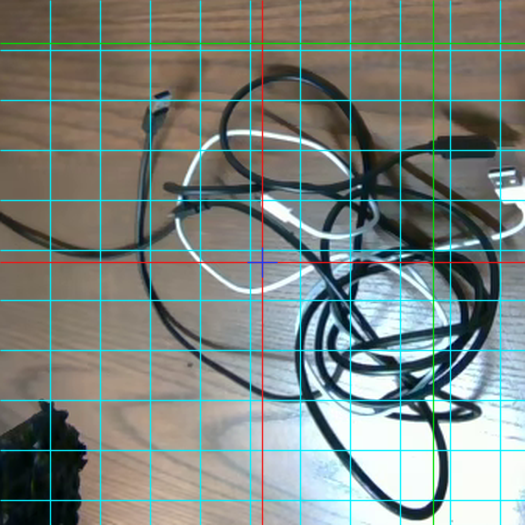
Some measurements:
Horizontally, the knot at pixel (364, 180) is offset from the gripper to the right.
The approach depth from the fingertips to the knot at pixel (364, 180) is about 22 centimeters.
